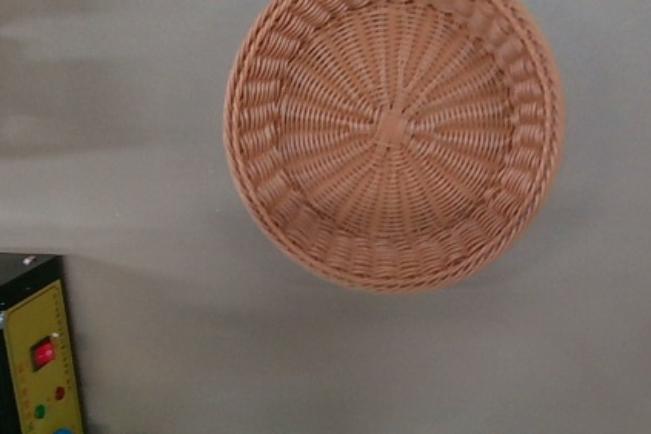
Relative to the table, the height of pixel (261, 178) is 3.7 centimetres.
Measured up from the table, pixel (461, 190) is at 1.5 centimetres.
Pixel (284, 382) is 0.0 centimetres above the table.
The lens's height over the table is 57.9 centimetres.
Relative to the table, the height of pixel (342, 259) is 4.0 centimetres.
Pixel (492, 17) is 4.2 centimetres above the table.
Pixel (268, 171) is 2.8 centimetres above the table.
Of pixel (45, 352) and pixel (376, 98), pixel (45, 352) is higher.
